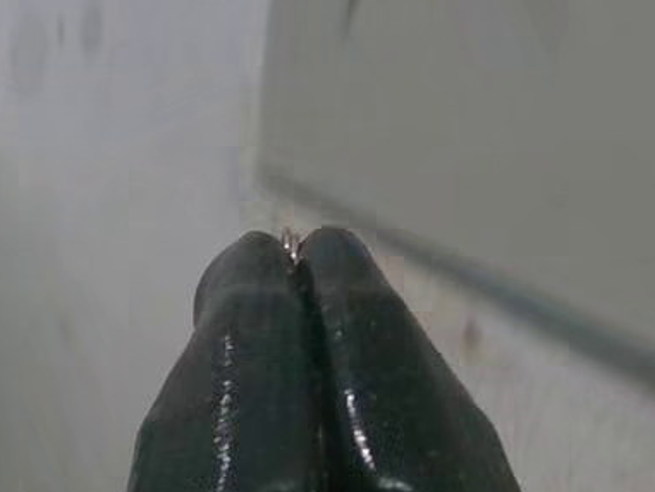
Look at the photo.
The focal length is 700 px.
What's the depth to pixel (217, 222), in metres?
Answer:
0.255 m
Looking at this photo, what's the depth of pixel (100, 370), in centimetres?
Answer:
38.2 cm
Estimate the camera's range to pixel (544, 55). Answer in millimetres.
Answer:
141 mm
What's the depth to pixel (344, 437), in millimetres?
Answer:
63 mm
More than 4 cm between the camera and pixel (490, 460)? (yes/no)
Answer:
Yes
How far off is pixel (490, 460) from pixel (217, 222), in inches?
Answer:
7.9 in
